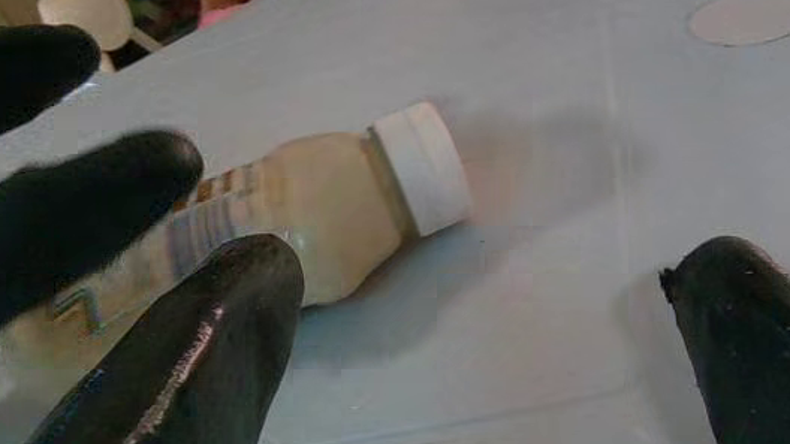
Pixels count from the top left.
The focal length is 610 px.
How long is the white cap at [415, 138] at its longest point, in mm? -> Somewhere around 38 mm.
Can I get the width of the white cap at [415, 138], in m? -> roughly 0.019 m
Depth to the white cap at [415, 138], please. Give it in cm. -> Estimated at 18.1 cm.
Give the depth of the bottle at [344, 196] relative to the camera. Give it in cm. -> Around 17.3 cm.
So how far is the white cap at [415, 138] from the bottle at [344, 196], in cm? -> Just about 2.8 cm.
